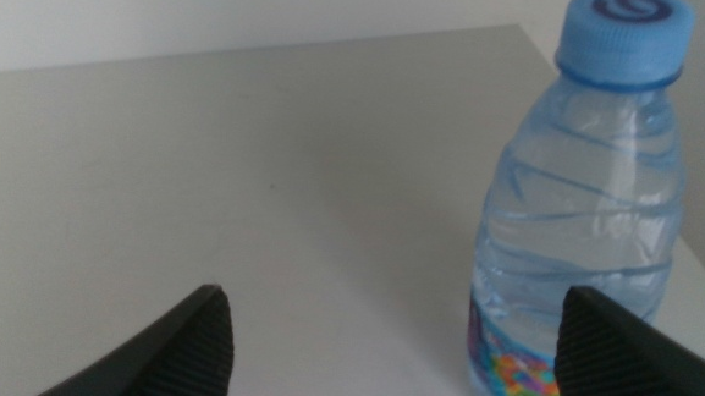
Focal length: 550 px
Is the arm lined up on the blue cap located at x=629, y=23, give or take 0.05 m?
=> nope
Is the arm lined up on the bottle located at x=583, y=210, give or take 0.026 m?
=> nope
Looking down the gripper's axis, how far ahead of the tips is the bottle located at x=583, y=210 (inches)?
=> 2.0 in along the approach axis.
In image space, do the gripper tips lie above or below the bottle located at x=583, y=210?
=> In the picture, the gripper tips are below the bottle located at x=583, y=210.
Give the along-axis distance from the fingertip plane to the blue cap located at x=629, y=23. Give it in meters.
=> It's 0.046 m.
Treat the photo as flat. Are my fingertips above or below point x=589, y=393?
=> In the photo, the fingertips are above point x=589, y=393.
